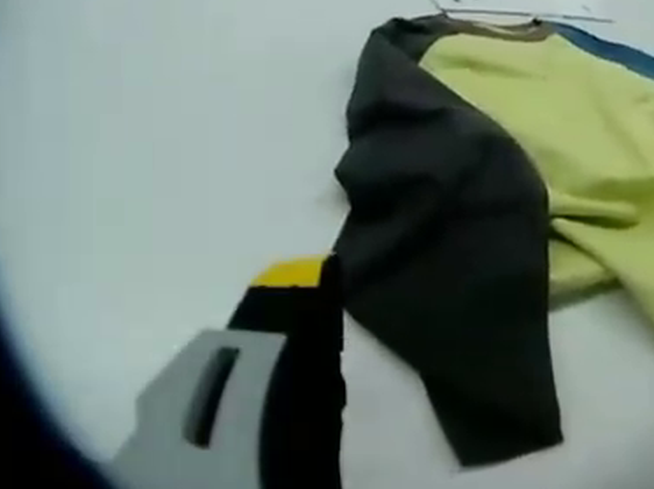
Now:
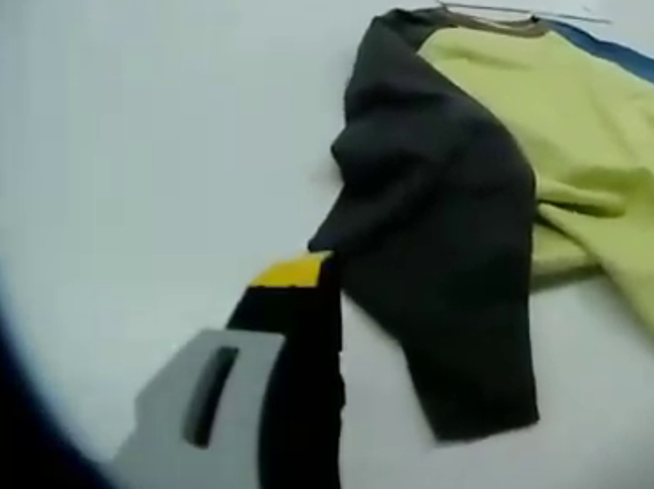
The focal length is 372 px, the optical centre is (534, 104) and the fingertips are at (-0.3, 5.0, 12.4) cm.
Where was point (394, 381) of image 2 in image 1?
[414, 409]
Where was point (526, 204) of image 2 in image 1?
[541, 220]
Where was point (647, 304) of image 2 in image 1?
out of view
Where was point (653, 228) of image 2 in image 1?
out of view
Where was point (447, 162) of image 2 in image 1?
[458, 181]
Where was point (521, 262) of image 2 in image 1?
[539, 282]
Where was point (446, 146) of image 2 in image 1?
[455, 164]
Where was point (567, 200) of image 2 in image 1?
[580, 213]
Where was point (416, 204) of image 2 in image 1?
[427, 226]
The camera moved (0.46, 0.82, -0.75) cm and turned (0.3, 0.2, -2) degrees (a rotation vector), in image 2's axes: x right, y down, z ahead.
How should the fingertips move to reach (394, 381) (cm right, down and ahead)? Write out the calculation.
In image 1: (414, 409)
Lens distortion: too large to triangulate
Estimated depth ≈ 11.2 cm
Right of the camera ≈ -5.7 cm
Down from the camera ≈ 11.3 cm
From the fingertips = (right, down, depth) − fingertips = (-5.7, 11.3, 11.2) − (-0.3, 5.0, 12.4) = (-5.4, 6.3, -1.2) cm
Between the fingers? no
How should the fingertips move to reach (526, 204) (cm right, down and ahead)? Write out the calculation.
In image 1: (541, 220)
Lens distortion: too large to triangulate
Estimated depth ≈ 18.8 cm
Right of the camera = (x − centre x) × depth / focal length = (526 − 534) × 18.8 / 372 = -0.4 cm
Down from the camera = (y − centre y) × depth / focal length = (204 − 104) × 18.8 / 372 = 5.1 cm
From the fingertips = (right, down, depth) − fingertips = (-0.4, 5.1, 18.8) − (-0.3, 5.0, 12.4) = (-0.1, 0.1, 6.4) cm
Between the fingers? no
